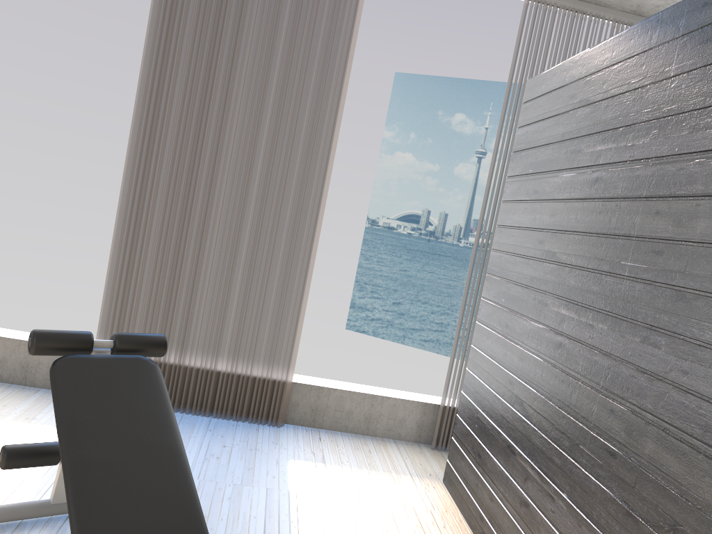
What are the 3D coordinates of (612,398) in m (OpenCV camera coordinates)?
(0.79, 0.40, 1.90)

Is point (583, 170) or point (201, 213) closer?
point (583, 170)

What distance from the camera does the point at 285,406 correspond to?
3641 mm

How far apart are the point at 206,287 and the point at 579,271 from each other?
6.89 feet

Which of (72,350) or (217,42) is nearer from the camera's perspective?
(72,350)

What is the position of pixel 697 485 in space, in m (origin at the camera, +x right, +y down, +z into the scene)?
(0.83, 0.53, 1.49)

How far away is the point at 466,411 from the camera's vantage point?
3133 millimetres

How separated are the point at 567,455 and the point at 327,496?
121cm

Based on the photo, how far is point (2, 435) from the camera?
2.84 meters

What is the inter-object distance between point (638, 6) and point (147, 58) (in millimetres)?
2759

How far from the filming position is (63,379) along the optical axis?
6.12 ft

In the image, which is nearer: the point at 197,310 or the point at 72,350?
the point at 72,350

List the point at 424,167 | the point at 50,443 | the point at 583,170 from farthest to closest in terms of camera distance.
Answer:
the point at 424,167 > the point at 583,170 > the point at 50,443

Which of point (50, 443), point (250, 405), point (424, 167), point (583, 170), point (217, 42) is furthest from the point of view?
point (424, 167)

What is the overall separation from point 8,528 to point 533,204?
241 centimetres

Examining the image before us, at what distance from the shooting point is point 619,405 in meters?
1.87

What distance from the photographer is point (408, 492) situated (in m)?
3.07

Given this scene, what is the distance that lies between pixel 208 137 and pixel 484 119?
1209 inches

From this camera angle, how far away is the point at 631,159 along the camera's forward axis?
6.70ft

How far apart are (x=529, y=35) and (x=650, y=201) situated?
6.68ft

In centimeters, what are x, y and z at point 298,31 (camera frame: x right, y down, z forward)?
(-32, -130, 342)

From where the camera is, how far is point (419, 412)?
380 centimetres

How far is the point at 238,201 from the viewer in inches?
138
